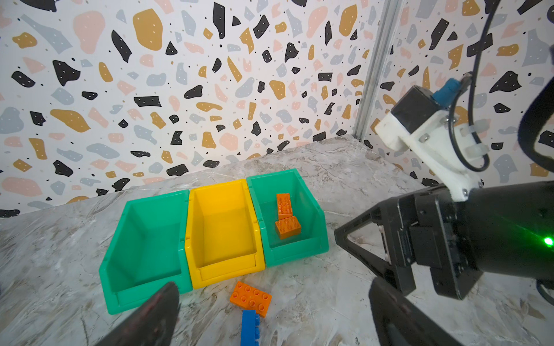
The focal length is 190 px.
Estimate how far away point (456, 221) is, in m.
0.140
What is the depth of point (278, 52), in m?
0.528
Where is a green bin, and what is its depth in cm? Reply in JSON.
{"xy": [303, 245], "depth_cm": 35.1}
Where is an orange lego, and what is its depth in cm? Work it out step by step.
Location: (251, 298)
Opposite edges: (233, 291), (268, 306)
Span in pixels = √((268 - 233)² + (306 - 291)²) = 38 px
Actual span ≈ 6.2 cm
Depth = focal length × actual span / span in pixels = 190 × 6.2 / 38 = 31.0 cm
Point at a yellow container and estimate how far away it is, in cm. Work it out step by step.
Location: (224, 250)
Opposite edges: (211, 185), (230, 278)
Span in pixels = √((230 - 211)² + (278 - 185)²) = 95 px
Actual span ≈ 18.4 cm
Depth = focal length × actual span / span in pixels = 190 × 18.4 / 95 = 36.8 cm
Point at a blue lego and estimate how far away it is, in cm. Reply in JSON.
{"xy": [251, 317], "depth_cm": 27.7}
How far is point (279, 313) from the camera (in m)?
0.309
